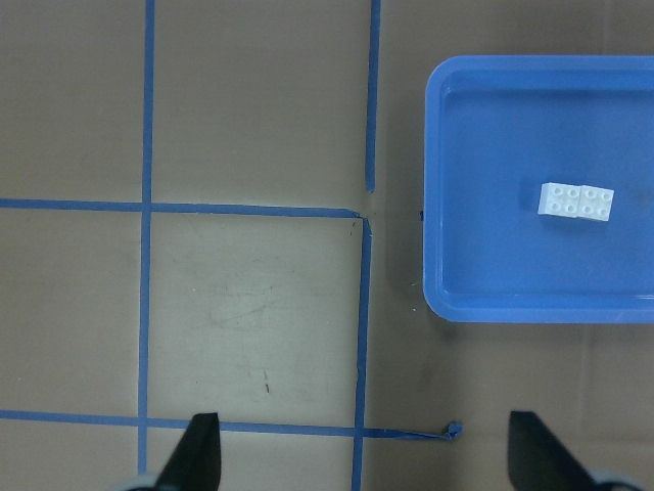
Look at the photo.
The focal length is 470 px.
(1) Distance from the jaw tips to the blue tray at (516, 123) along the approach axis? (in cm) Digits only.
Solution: 35.9
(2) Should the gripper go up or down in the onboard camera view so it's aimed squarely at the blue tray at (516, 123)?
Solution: up
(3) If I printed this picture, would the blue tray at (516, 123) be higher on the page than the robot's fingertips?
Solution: yes
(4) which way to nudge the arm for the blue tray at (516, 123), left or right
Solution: right
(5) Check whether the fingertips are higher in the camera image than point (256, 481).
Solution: yes
